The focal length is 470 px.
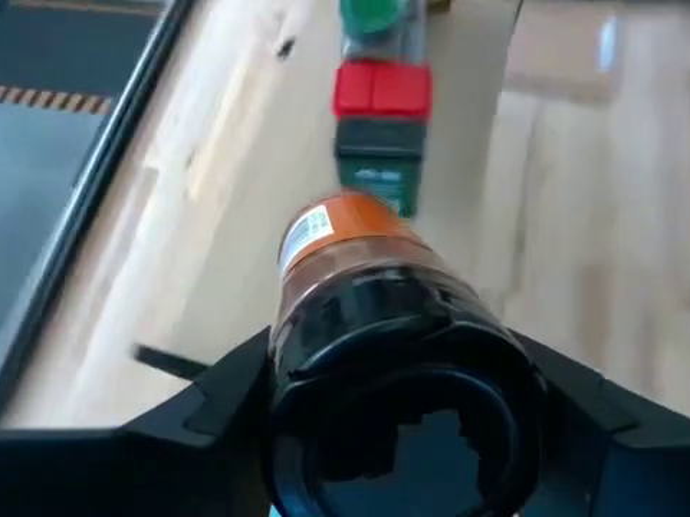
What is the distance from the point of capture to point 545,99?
57.0 cm

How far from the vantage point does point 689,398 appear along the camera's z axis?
0.426 metres

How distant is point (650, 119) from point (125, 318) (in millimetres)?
641

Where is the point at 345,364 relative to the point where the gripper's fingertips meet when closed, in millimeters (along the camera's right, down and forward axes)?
(-10, -5, -41)

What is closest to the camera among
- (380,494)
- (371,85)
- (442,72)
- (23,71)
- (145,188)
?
(380,494)

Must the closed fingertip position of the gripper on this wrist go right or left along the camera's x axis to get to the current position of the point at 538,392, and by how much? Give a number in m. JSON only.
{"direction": "right", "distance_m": 0.020}

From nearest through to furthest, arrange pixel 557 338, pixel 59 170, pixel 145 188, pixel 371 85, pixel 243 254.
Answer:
pixel 371 85
pixel 243 254
pixel 557 338
pixel 145 188
pixel 59 170

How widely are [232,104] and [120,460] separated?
62.3 cm

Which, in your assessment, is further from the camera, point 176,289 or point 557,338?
point 176,289

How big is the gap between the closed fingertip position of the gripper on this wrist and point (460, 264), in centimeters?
24.4

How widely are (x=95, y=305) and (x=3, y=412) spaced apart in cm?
13.6

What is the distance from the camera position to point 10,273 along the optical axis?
1.417m

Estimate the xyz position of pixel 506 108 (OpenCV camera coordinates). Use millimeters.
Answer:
(197, -184, 569)

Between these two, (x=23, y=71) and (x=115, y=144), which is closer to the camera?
(x=115, y=144)

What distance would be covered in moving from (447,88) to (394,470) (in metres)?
0.382

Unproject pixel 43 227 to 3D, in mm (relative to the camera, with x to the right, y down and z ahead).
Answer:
(-959, -99, 1468)

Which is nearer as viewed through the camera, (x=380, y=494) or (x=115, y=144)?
(x=380, y=494)

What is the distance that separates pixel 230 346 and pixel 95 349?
0.244 metres

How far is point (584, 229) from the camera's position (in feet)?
1.640

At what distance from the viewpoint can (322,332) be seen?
0.239 ft

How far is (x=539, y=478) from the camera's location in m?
0.073

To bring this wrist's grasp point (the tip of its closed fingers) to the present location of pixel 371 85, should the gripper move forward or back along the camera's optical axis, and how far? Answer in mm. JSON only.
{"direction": "forward", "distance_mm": 200}

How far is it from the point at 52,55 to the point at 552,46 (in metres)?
1.873

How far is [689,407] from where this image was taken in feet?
1.389

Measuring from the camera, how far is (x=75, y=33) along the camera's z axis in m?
1.794

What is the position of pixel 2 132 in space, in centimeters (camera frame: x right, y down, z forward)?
(-121.4, -44.5, 162.9)

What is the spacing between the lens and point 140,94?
0.609m
